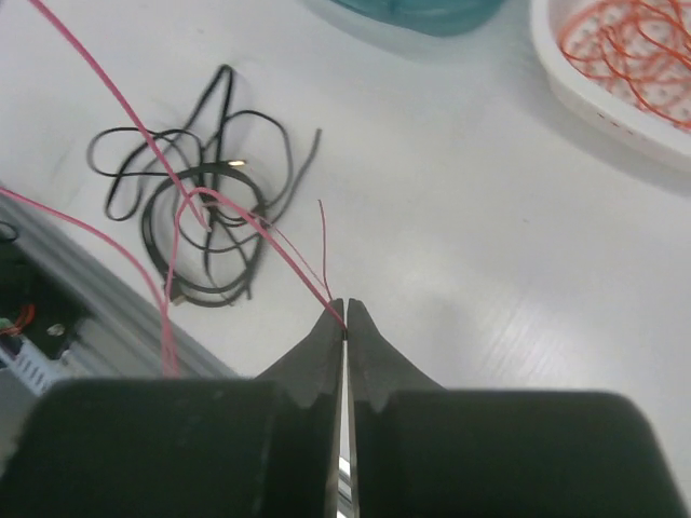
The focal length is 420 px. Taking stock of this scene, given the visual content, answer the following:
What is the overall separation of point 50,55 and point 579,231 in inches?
23.86

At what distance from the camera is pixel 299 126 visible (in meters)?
0.406

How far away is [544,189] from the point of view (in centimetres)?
34.5

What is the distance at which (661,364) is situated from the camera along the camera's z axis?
314 mm

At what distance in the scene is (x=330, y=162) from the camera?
39.5cm

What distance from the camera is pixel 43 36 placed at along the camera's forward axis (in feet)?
1.648

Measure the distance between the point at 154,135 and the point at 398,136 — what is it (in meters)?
0.260

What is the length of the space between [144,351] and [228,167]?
20.9 cm

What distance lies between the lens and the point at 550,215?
0.342 meters

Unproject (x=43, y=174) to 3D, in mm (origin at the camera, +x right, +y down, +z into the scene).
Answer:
(-354, -106, 487)

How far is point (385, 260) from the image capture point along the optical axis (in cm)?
37.5

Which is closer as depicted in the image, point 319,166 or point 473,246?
point 473,246

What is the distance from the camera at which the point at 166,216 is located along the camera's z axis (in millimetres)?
437

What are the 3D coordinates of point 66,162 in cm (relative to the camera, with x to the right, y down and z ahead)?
(-32.2, -11.7, 47.9)

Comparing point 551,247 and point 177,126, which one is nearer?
point 551,247

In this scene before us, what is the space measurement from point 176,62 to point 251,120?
118mm
